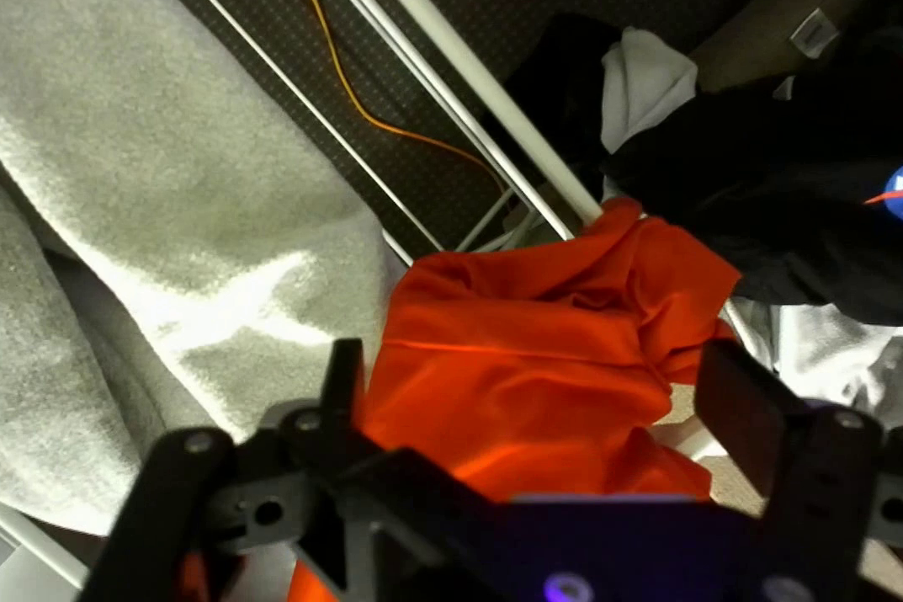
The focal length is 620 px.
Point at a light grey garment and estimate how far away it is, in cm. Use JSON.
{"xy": [164, 165], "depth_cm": 26.0}
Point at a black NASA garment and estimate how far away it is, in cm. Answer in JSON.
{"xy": [804, 179], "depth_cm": 56.9}
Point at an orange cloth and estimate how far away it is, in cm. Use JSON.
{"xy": [542, 338], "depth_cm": 25.0}
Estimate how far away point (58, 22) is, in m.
0.24
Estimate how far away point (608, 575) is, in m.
0.08
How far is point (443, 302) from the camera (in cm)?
25.0
